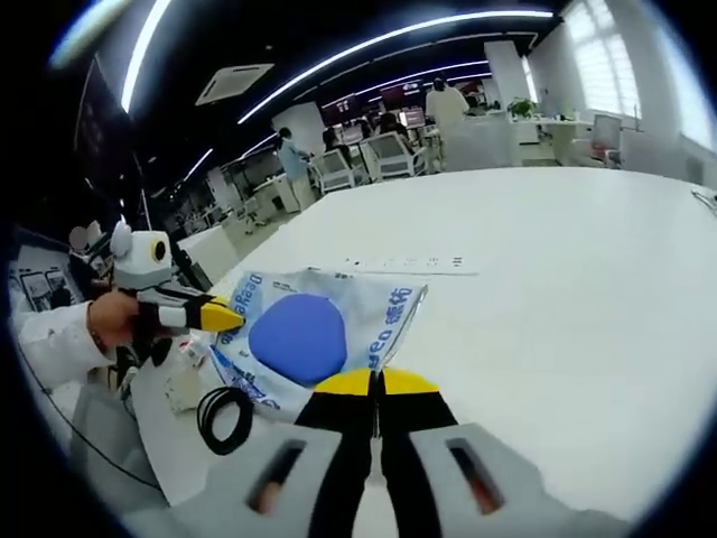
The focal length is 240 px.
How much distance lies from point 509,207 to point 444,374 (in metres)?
0.424

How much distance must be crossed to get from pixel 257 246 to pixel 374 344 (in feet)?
12.085

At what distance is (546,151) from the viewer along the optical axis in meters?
3.304

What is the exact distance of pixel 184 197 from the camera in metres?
4.153

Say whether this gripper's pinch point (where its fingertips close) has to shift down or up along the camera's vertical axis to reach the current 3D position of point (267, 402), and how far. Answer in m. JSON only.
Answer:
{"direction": "down", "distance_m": 0.061}

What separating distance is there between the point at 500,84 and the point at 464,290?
19.095 ft

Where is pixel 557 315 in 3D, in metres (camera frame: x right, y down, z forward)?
(0.232, 0.066, 0.219)

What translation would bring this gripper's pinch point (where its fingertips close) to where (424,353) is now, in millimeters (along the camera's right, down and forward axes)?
(51, 52, 130)

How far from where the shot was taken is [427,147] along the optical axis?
8.341 feet

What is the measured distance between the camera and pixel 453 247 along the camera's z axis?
41.8 centimetres

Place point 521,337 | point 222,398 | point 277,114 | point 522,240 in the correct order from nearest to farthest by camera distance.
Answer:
point 521,337 < point 222,398 < point 522,240 < point 277,114

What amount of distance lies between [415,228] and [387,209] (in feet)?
0.611

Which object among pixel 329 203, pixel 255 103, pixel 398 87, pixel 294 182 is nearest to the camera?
pixel 329 203

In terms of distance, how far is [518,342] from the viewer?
21.9 cm

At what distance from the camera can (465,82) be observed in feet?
12.784

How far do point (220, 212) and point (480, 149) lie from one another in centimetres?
560.5

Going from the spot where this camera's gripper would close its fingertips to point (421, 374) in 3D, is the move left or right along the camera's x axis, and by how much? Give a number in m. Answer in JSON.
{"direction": "right", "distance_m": 0.045}

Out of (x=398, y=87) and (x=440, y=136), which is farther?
(x=398, y=87)

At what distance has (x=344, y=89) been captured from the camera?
14.808ft

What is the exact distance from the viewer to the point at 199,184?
4378 mm

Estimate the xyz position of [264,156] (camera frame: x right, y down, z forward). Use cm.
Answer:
(-260.9, -261.2, 499.6)

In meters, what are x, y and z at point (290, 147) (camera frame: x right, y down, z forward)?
(-1.197, -1.721, 3.101)

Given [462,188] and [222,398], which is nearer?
[222,398]

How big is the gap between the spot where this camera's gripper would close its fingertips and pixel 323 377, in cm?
5.7

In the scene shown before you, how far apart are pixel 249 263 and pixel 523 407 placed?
77.8 cm

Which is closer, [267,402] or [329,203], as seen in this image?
[267,402]

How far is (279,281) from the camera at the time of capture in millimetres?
234
